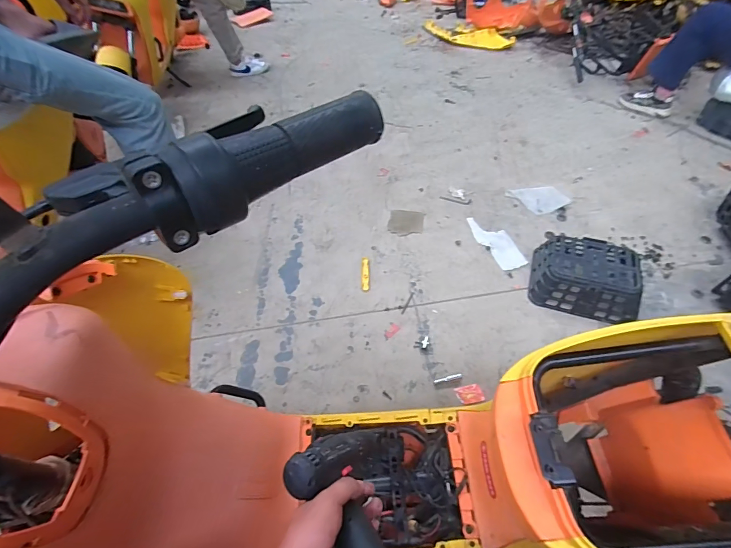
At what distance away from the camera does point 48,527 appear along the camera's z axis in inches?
11.20

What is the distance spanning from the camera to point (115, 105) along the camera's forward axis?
3.587 feet

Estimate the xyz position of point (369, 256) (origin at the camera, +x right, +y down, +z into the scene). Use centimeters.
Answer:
(1.3, -6.4, 137.0)

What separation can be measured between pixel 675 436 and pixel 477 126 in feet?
5.71

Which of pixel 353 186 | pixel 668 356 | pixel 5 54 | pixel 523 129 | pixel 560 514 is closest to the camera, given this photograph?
pixel 560 514

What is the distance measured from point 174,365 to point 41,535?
344 mm

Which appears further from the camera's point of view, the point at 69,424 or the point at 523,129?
the point at 523,129

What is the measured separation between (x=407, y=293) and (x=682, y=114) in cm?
190.7

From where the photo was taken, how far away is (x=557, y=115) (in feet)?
6.62

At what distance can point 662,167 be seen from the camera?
5.455 feet

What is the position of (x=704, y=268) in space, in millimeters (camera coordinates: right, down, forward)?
(1137, -18, 1285)

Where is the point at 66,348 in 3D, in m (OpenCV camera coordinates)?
(-0.238, 0.059, 0.305)

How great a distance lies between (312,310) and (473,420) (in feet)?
2.06

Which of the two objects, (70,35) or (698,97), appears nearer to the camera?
(70,35)

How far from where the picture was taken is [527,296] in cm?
122.4

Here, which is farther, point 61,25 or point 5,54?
point 61,25

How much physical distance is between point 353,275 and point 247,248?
417 mm

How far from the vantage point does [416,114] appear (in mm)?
2060

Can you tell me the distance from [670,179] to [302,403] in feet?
5.65

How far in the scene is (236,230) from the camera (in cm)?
147.1

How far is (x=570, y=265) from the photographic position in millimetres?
1165

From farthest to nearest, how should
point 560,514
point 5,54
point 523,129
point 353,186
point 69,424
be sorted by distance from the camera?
1. point 523,129
2. point 353,186
3. point 5,54
4. point 560,514
5. point 69,424

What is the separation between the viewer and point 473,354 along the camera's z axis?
1080 millimetres
